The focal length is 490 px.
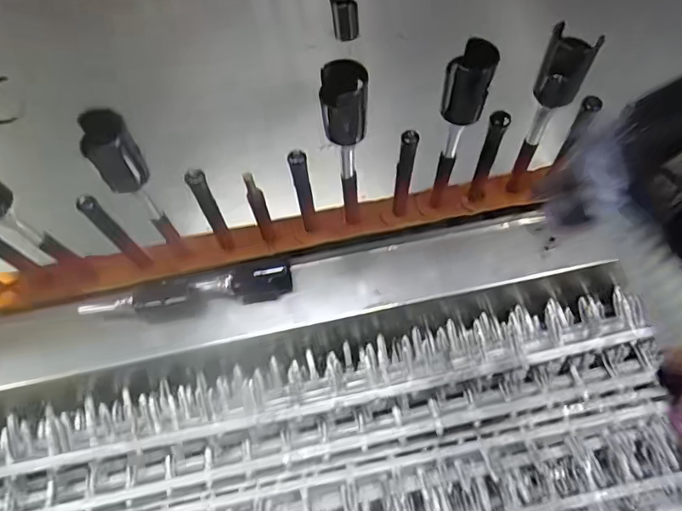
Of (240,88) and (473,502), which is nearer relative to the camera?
(473,502)

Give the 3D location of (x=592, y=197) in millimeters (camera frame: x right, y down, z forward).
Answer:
(165, -38, 315)

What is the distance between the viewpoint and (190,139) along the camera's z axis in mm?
1120

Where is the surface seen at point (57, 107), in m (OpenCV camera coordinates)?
(-0.575, -0.300, 1.027)

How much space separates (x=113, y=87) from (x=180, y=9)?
0.697 feet

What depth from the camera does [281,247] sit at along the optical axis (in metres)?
0.59

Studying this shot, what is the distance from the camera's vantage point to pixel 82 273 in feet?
1.94

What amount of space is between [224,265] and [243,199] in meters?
0.64

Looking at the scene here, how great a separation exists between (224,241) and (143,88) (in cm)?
64.6

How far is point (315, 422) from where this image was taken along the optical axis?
60.7 centimetres

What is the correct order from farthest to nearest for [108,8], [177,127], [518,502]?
1. [177,127]
2. [108,8]
3. [518,502]

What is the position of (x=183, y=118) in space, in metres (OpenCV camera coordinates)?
(-0.346, -0.301, 1.099)

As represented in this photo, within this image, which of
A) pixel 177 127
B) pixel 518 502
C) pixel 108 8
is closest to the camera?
pixel 518 502

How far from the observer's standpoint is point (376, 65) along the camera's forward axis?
990 millimetres

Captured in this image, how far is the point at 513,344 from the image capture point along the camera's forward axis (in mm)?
594

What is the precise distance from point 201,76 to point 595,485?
1005 millimetres

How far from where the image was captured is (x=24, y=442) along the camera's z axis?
0.59 metres

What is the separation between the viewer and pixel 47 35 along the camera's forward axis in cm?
95.1

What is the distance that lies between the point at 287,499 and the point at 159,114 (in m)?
0.84

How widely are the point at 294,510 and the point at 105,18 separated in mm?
932

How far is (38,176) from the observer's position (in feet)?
3.21

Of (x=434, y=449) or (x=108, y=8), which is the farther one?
(x=108, y=8)

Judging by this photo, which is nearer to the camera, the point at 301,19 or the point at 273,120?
the point at 301,19
